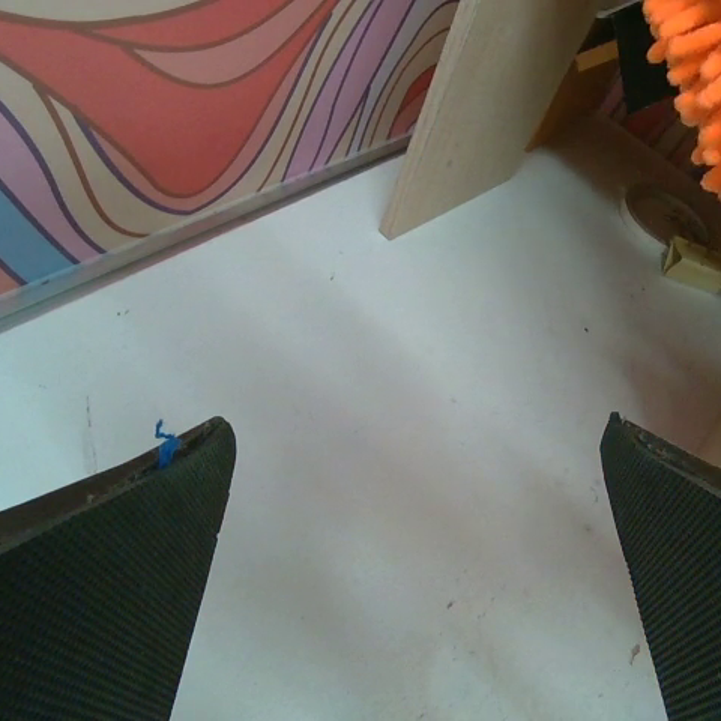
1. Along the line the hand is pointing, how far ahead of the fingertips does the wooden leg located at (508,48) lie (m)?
0.263 m.
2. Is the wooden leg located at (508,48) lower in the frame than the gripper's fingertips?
Nope.
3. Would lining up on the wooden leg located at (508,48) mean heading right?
Yep.
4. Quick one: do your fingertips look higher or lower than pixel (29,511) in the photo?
Higher.
